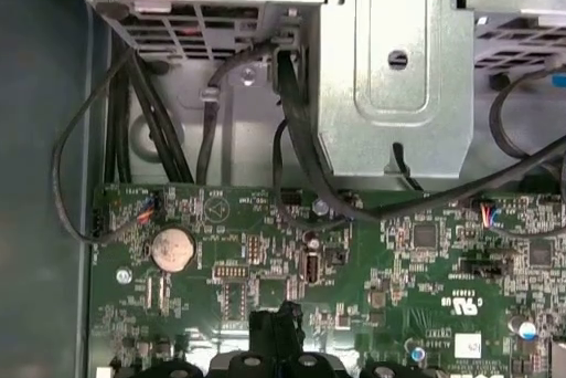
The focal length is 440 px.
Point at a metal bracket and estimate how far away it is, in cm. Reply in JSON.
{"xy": [393, 69], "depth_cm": 13.6}
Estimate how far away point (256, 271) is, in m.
0.215
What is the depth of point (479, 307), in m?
0.216
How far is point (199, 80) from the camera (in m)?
0.233
